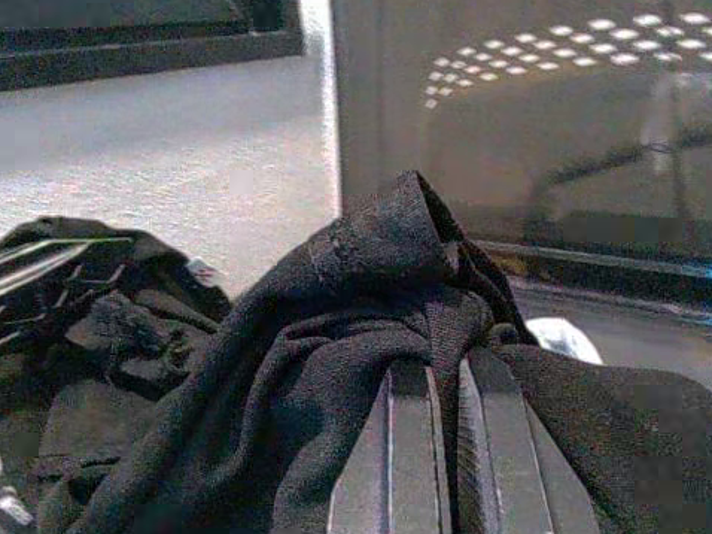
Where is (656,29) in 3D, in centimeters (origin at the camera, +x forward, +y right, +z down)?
(32.7, 16.5, -13.0)

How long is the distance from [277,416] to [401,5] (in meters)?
0.362

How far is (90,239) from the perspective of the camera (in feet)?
0.721

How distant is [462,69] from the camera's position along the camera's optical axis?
40.0 cm

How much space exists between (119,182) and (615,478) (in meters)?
0.439

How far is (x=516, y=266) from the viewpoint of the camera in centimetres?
41.3

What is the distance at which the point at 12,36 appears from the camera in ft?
1.322

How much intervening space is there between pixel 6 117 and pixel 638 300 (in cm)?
41.7

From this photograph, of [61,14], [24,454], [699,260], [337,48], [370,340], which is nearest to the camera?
[370,340]

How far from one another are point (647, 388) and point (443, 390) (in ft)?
0.165

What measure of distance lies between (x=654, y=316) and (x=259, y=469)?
314mm

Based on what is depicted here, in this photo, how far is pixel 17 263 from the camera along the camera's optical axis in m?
0.203

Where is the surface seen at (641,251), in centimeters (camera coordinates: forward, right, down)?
(36.9, 17.8, -1.0)

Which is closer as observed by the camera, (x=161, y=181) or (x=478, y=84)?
(x=478, y=84)

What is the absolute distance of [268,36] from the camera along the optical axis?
53.9 centimetres

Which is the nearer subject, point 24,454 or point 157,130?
point 24,454

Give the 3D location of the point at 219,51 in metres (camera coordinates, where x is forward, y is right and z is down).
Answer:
(0.506, -0.113, -0.178)

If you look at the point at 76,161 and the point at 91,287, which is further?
the point at 76,161

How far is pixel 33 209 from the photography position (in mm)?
416

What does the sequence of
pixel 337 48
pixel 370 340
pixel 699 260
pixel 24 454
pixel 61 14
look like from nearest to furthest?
pixel 370 340, pixel 24 454, pixel 699 260, pixel 61 14, pixel 337 48

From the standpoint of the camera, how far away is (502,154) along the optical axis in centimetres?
40.3

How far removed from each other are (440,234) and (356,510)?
6.3cm

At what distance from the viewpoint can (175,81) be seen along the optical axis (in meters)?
0.490
